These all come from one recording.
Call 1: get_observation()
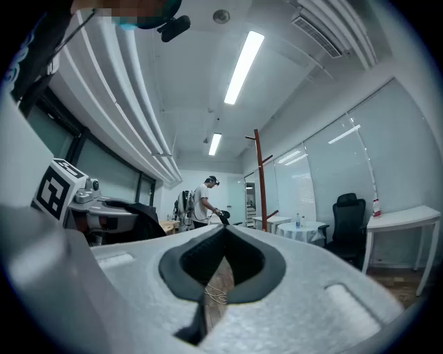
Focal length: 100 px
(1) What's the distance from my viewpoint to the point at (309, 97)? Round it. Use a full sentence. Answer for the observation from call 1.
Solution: From where the picture was taken, the point at (309, 97) is about 1.7 metres away.
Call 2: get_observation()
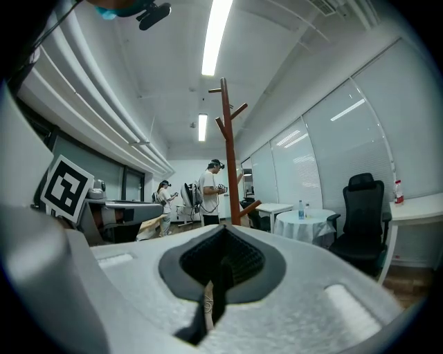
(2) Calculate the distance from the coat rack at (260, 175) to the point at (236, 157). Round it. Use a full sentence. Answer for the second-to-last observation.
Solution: A string stretched from the coat rack at (260, 175) to the point at (236, 157) would measure 4.6 metres.
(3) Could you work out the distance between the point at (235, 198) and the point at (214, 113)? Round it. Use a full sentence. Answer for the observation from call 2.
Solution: The actual distance between the point at (235, 198) and the point at (214, 113) is close to 3.2 metres.
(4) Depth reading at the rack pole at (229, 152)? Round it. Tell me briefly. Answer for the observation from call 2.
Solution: The depth of the rack pole at (229, 152) is 0.4 metres.
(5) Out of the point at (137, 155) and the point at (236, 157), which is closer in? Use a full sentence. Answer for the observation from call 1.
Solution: Comparing the point at (137, 155) with the point at (236, 157), the nearer to the camera is the point at (137, 155).
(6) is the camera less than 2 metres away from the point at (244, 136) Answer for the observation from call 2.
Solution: Nope
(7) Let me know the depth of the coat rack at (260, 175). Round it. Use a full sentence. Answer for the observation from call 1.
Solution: The camera sees the coat rack at (260, 175) at a depth of 0.7 metres.
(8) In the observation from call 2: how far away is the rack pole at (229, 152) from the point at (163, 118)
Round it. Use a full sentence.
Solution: A string stretched from the point at (163, 118) to the rack pole at (229, 152) would measure 3.3 metres.
